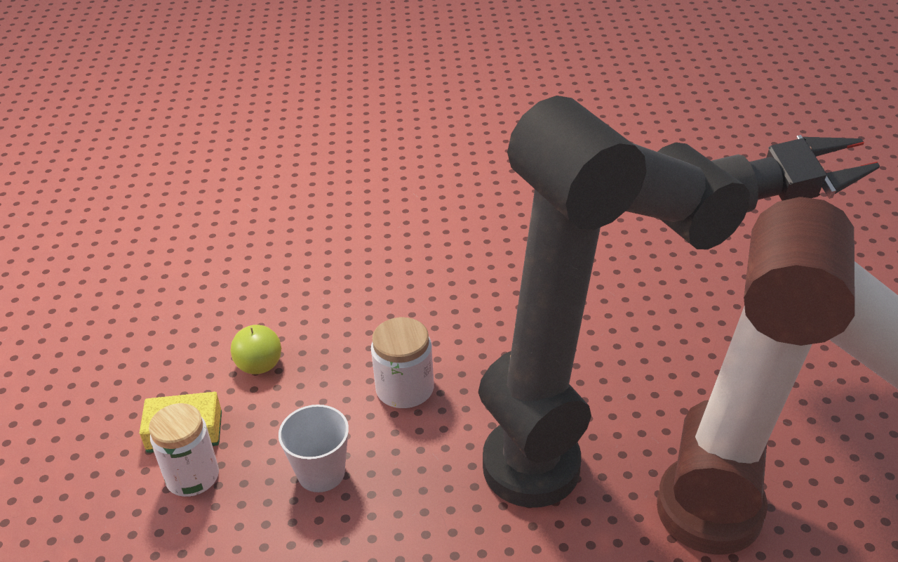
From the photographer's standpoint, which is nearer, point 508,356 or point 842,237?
point 842,237

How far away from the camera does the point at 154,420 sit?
3.906 ft

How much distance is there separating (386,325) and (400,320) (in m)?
0.02

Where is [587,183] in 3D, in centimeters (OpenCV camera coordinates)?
(13.0, -9.2, 91.3)

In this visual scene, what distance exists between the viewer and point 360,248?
1.60 metres

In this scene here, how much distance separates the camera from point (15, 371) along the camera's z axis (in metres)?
1.41

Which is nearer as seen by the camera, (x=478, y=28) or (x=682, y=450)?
(x=682, y=450)

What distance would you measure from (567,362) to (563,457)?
184 millimetres

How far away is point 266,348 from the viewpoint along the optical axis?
1.36m

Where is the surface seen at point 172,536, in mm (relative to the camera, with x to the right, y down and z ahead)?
(-338, 312, 1194)

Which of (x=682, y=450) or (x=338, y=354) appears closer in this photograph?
(x=682, y=450)

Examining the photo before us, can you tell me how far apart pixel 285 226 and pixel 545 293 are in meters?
0.74

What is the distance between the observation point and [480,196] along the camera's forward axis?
1.70 meters

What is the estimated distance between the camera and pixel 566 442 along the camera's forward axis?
3.805 ft

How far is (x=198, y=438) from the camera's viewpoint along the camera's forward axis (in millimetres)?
1189

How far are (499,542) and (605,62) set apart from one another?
119.2 cm

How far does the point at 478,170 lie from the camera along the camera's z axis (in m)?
1.76
